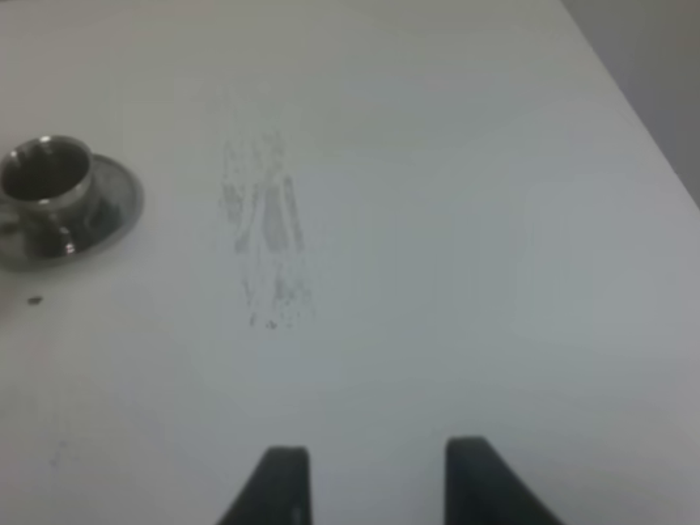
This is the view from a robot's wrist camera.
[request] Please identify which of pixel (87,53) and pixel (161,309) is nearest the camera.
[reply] pixel (161,309)
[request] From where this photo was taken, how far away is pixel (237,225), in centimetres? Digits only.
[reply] 48.1
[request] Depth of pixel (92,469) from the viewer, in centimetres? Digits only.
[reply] 37.5
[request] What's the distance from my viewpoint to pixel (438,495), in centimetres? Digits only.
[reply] 36.3
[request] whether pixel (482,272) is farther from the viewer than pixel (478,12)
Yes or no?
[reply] No.
